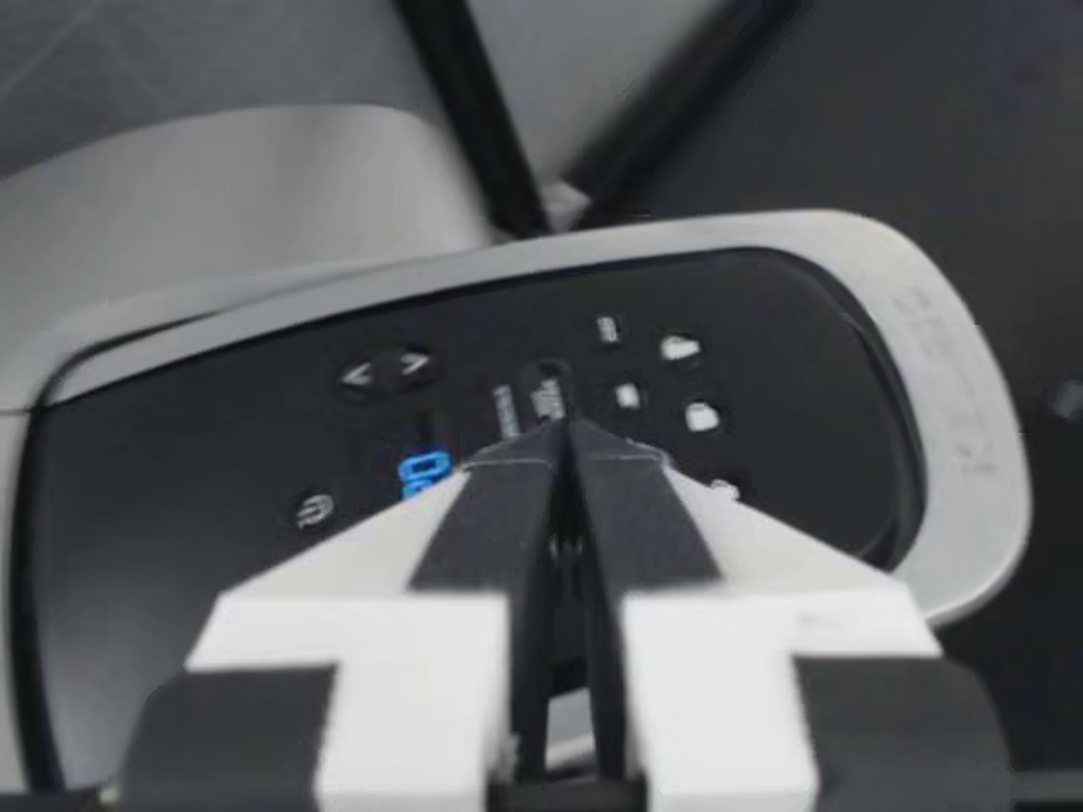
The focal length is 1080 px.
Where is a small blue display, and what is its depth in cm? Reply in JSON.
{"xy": [423, 469], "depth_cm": 21.3}
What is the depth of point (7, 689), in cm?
20.5
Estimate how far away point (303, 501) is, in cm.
21.4
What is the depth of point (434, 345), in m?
0.22
